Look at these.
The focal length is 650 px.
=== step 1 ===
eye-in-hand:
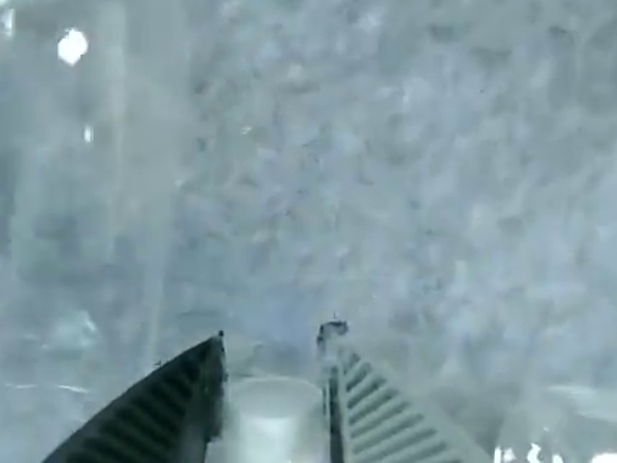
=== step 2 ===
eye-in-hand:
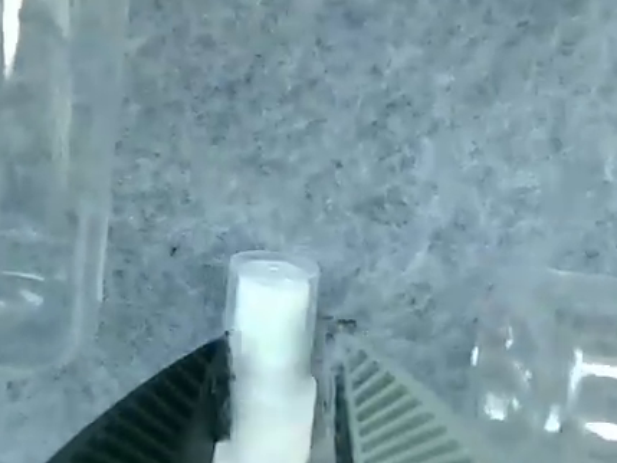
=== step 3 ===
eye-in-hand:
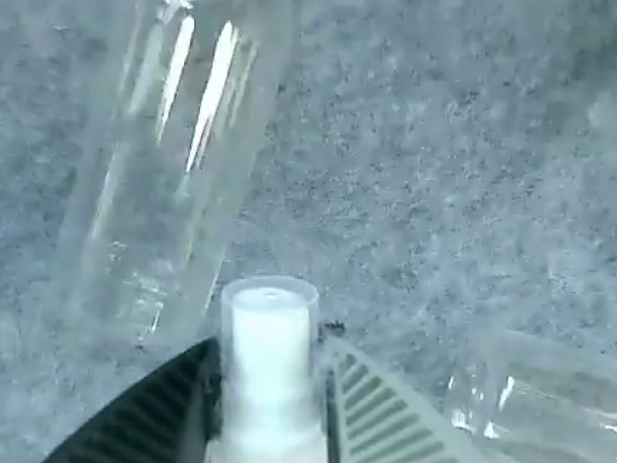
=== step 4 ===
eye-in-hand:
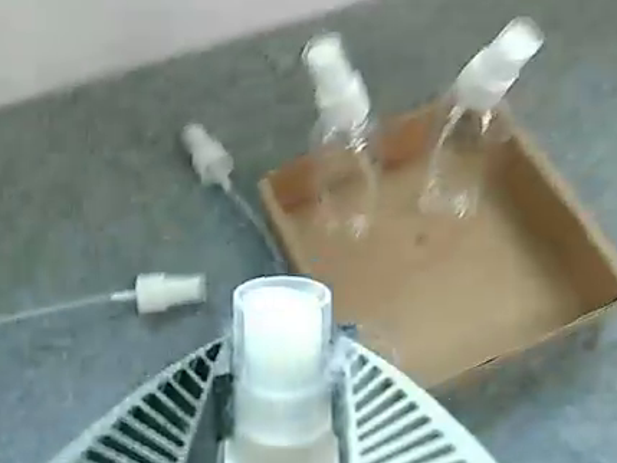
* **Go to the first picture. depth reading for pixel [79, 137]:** 11.6 cm
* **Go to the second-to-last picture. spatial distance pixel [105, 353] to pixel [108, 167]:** 5.8 cm
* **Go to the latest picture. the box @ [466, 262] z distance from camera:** 39.8 cm
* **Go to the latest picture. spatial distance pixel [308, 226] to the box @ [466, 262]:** 9.9 cm
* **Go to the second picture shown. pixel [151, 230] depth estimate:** 12.8 cm
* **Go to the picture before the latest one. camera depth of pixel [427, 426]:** 10.1 cm
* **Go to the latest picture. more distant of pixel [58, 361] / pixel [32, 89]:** Pixel [32, 89]
